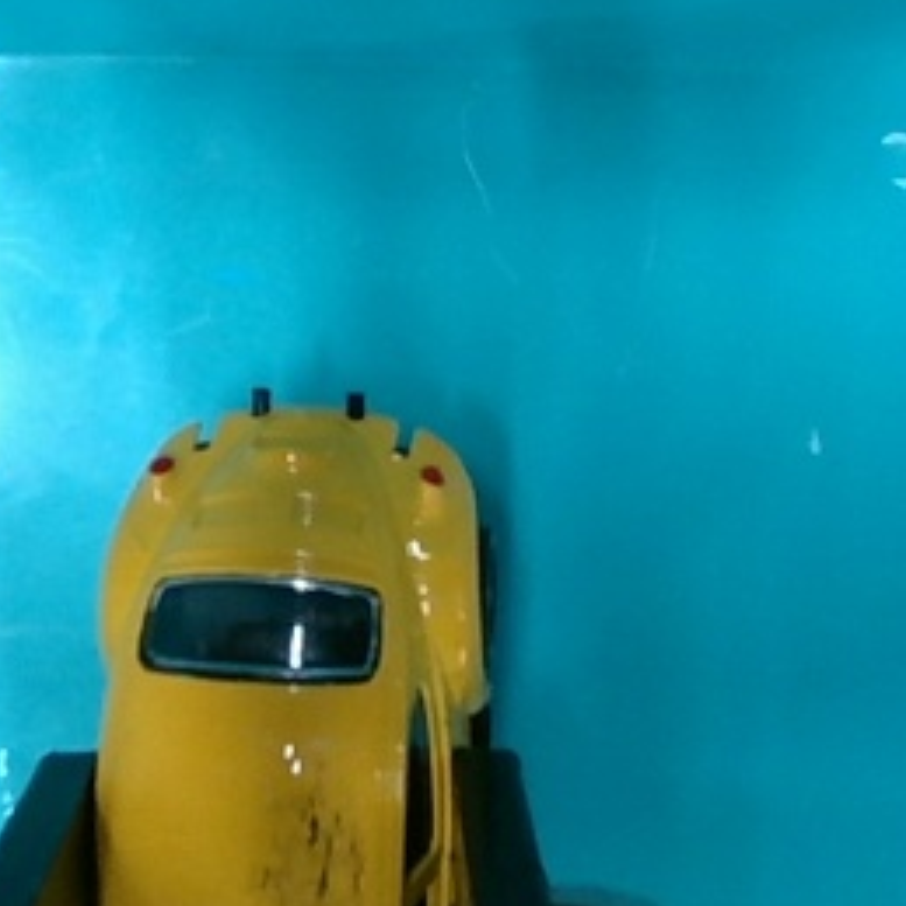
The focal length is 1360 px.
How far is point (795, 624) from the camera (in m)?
0.213
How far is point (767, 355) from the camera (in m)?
0.209
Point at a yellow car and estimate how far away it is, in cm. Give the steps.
Location: (292, 592)
Opposite edges: (99, 764), (449, 764)
Apparent size = 449 - 99 = 350 px
Actual size ≈ 3.7 cm
Depth = focal length * actual size / apparent size = 1360 * 3.7 / 350 = 14.4 cm
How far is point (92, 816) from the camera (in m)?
0.151
